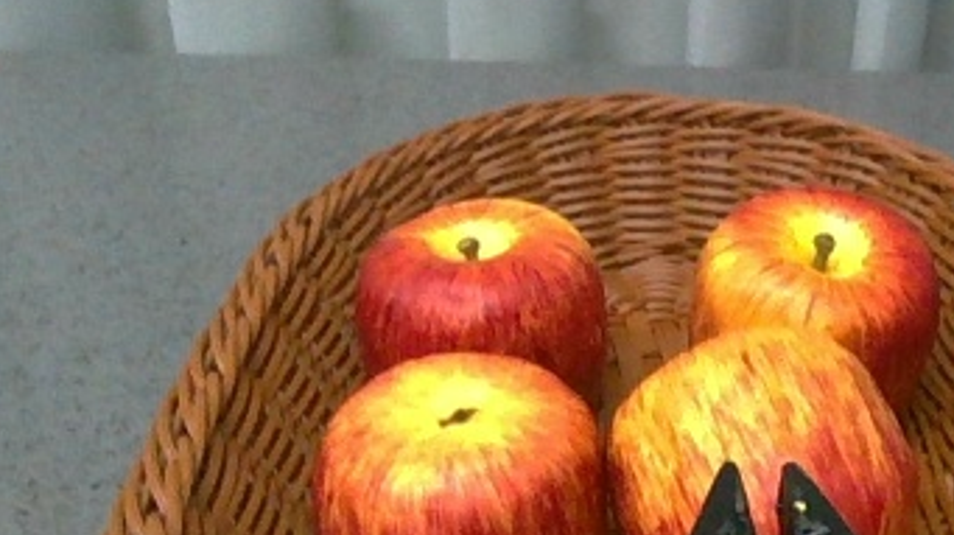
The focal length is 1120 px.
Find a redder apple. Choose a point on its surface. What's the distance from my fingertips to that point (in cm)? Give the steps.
Where the fingertips would meet: at (735, 481), depth ≈ 10.2 cm
Redder apple: at (460, 474), depth ≈ 23.1 cm
Forward = object depth − fingertip depth = 23.1 − 10.2 = 12.9 cm
Right of the fingertips ≈ -4.6 cm
Down from the fingertips ≈ 2.6 cm
Total distance = √(forward² + right² + down²) = √(12.9² + (-4.6)² + 2.6²) = 13.9 cm
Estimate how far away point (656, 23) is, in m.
0.677
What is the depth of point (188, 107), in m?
0.584
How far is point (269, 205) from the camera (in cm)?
48.9
